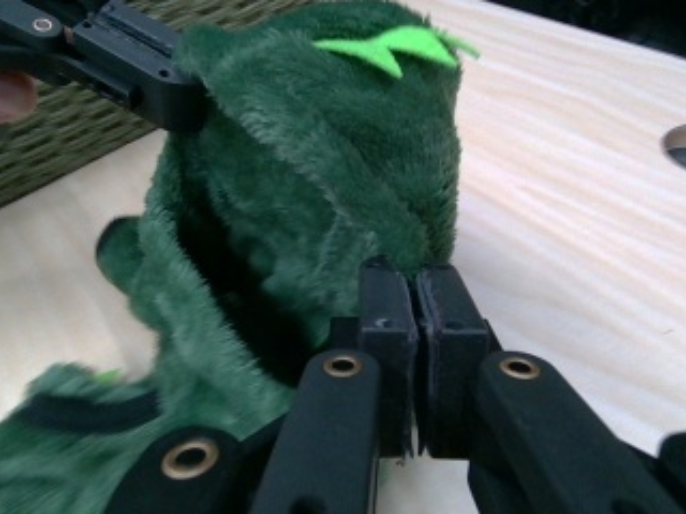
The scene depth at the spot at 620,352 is 19.2cm.
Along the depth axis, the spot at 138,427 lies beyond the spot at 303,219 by 4.9cm.
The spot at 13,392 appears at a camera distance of 22.5cm.
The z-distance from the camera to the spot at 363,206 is 10.2cm.
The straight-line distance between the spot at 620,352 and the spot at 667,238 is 7.4cm.
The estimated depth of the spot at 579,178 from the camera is 25.8cm.
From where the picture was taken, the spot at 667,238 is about 22.5cm away.
